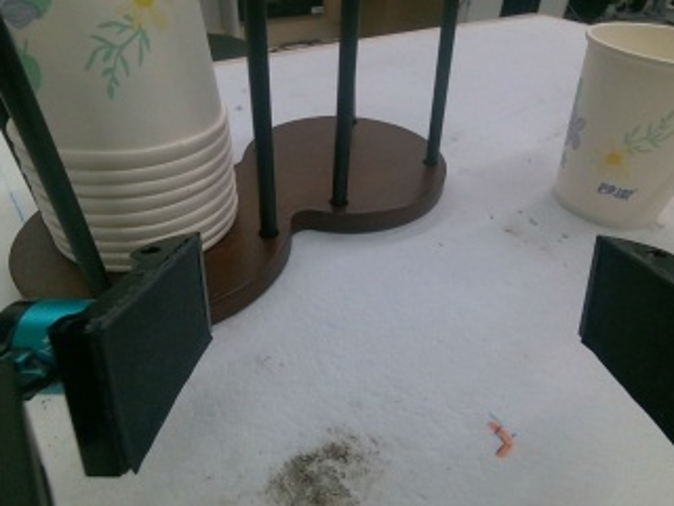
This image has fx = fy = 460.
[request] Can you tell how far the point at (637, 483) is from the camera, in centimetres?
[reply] 12 cm
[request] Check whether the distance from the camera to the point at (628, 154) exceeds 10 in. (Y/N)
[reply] N
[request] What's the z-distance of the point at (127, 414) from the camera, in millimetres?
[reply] 68 mm
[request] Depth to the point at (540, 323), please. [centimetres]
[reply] 17 cm
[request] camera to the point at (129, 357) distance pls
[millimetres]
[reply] 69 mm
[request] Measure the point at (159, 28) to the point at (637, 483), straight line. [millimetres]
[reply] 187 mm
